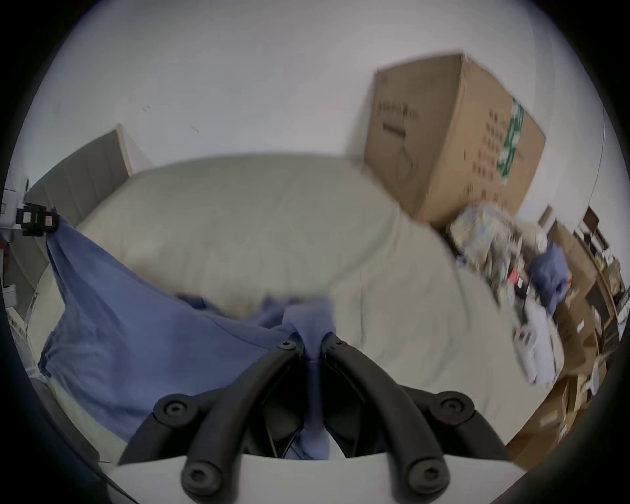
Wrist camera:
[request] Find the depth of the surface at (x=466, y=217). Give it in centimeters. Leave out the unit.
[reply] 39.6
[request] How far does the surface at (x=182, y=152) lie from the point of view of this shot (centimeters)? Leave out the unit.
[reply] 80.1
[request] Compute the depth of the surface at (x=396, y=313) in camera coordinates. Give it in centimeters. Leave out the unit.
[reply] 27.7
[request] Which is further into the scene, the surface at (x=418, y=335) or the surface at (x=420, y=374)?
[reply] surface at (x=418, y=335)
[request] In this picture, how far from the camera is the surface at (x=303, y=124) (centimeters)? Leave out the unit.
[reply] 79.3
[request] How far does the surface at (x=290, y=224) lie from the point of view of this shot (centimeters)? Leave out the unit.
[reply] 41.6
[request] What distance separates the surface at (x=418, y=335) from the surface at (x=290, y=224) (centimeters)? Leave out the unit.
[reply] 33.8
